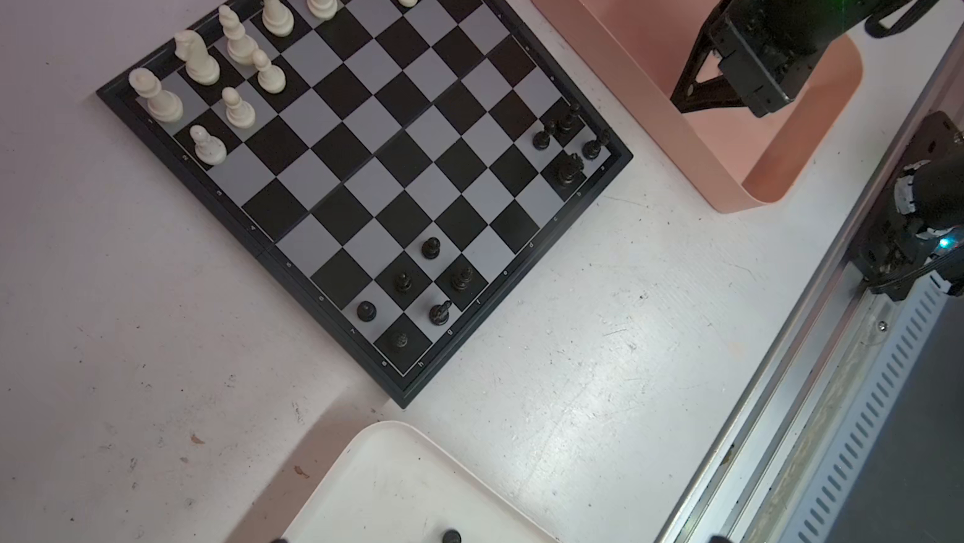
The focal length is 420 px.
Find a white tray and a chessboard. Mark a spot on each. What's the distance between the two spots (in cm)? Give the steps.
White tray: at (398, 493), depth ≈ 27.8 cm
Chessboard: at (385, 160), depth ≈ 27.8 cm
Gap in the image plane ≈ 20.8 cm
Depth gap = 27.8 - 27.8 = 0.0 cm
Total distance = √(gap in the image plane² + depth gap²) = √(20.8² + 0.0²) = 20.8 cm
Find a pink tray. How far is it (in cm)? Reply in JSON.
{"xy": [628, 13], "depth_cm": 35.6}
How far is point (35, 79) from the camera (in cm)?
25.4
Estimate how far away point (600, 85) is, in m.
0.35
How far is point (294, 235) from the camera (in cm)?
26.1
